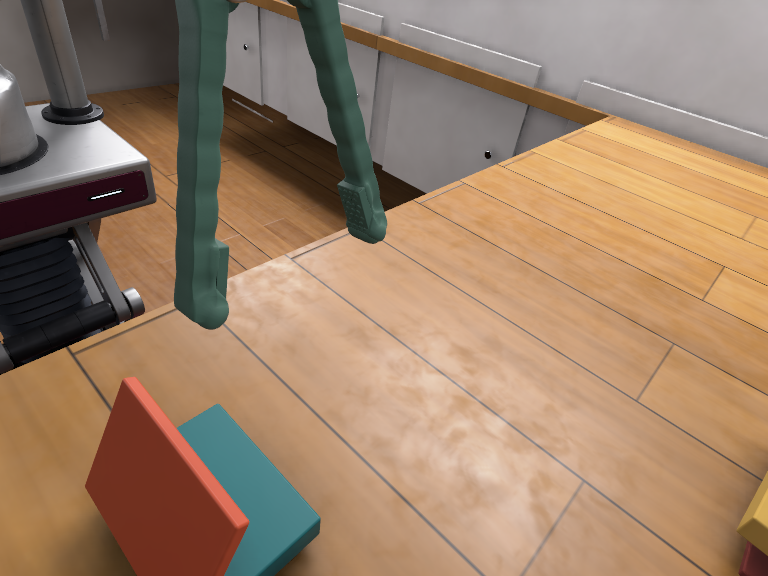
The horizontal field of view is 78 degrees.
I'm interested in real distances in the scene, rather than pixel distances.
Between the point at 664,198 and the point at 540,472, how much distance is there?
77.6 cm

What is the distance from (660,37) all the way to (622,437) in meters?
1.24

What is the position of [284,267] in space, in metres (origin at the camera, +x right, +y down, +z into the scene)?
(-0.136, -0.028, 0.642)

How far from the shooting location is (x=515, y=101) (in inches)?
62.96

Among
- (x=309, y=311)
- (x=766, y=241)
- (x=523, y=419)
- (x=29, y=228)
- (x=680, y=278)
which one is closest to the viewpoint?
(x=523, y=419)

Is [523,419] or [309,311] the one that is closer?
[523,419]

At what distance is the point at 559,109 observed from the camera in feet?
4.90

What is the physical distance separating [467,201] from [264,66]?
2.06m

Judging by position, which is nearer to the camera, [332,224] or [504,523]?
[504,523]

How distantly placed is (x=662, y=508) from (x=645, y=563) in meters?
0.06

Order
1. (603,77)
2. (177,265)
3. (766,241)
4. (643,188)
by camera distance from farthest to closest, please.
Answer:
(603,77) → (643,188) → (766,241) → (177,265)

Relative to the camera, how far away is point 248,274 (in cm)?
62.1

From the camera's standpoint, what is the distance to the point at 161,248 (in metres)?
2.22

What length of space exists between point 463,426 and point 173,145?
3170mm

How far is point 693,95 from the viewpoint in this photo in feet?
4.16

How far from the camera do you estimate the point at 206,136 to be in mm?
185

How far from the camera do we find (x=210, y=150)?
18.9cm

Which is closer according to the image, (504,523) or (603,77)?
(504,523)

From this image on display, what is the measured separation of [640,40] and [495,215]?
889 millimetres

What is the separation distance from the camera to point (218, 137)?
0.19m

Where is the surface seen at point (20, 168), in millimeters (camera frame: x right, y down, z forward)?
(-497, -163, 644)

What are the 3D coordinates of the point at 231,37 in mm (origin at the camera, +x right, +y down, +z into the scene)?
(-826, -1357, 2551)

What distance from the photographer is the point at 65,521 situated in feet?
1.19
